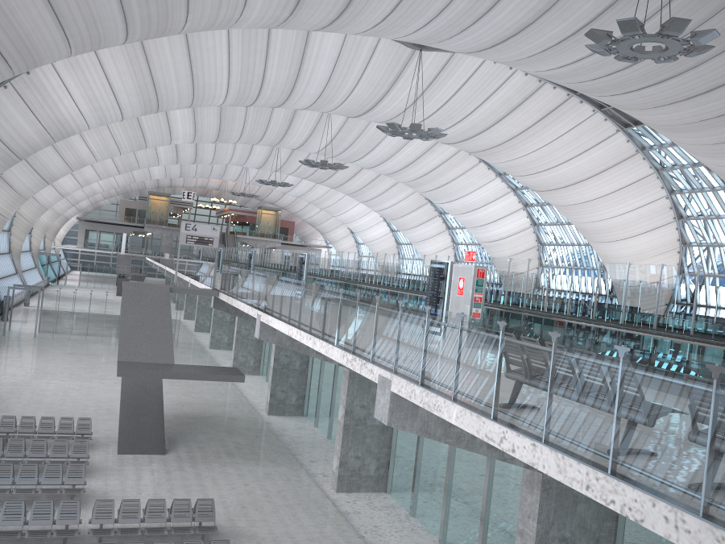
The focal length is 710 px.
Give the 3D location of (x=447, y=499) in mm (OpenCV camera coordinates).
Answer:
(2099, 5605, 17605)

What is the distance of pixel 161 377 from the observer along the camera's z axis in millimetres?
20654

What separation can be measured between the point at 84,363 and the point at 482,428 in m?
34.1

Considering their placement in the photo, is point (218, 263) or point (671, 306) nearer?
point (671, 306)

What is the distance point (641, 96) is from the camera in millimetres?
33987

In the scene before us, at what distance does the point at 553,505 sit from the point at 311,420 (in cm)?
1915

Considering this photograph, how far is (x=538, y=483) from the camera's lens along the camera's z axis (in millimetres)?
11387

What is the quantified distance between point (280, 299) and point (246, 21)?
15.0m

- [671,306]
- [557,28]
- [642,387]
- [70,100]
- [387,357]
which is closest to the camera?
[642,387]

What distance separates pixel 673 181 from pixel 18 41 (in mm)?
40590

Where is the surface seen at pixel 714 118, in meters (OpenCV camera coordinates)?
(16.85, -7.32, 33.73)

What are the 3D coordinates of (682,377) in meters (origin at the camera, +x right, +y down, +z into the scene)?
(2.33, 0.77, 5.14)

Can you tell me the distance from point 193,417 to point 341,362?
55.9 feet

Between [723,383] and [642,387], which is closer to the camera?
[723,383]

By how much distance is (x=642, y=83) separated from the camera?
32546 mm

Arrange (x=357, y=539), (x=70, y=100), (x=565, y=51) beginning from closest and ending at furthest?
(x=357, y=539) → (x=565, y=51) → (x=70, y=100)

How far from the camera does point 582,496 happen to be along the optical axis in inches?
456

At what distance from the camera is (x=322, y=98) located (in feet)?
149

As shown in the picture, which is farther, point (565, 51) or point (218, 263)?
point (218, 263)

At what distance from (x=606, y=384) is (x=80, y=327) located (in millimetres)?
44830

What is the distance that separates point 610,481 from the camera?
5783 mm

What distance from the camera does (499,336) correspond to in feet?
25.0

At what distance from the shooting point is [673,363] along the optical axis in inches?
206
